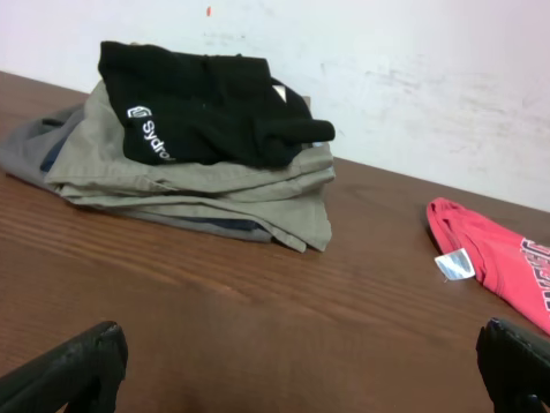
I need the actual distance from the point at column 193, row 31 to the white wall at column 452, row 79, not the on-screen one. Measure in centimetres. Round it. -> 39 centimetres
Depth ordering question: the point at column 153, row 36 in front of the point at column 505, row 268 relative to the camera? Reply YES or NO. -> NO
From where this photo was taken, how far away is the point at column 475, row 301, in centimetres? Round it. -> 38 centimetres
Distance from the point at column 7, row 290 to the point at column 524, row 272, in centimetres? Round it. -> 50 centimetres
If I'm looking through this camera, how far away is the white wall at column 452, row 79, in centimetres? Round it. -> 53 centimetres
